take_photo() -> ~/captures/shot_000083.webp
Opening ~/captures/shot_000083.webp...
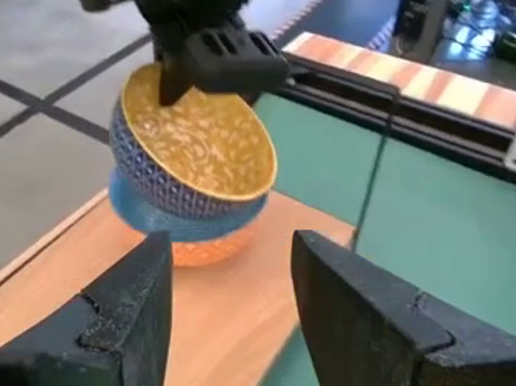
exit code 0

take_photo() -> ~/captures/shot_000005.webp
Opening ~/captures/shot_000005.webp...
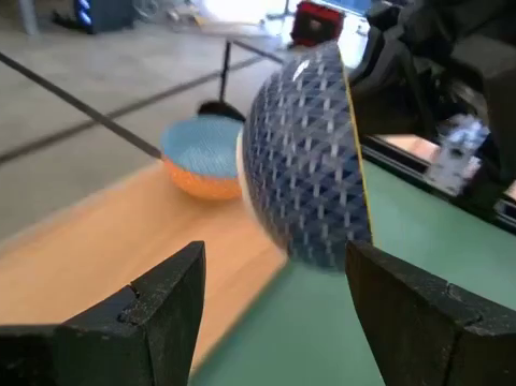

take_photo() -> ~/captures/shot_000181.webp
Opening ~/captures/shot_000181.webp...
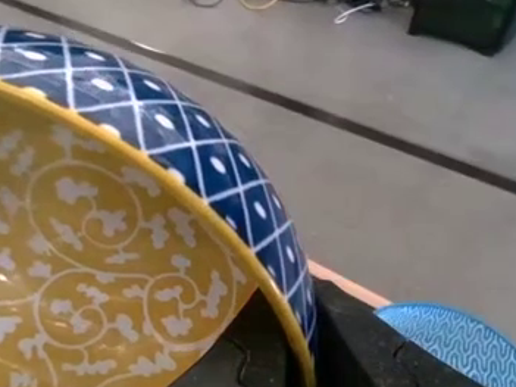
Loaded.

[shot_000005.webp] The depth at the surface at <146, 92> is 248 cm.
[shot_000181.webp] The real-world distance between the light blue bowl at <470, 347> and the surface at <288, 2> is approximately 296 cm.
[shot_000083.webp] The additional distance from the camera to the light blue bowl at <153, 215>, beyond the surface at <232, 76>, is 5 cm.
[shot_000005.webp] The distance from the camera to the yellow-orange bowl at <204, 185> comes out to 37 cm.
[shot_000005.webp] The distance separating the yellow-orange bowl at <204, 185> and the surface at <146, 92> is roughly 235 cm.
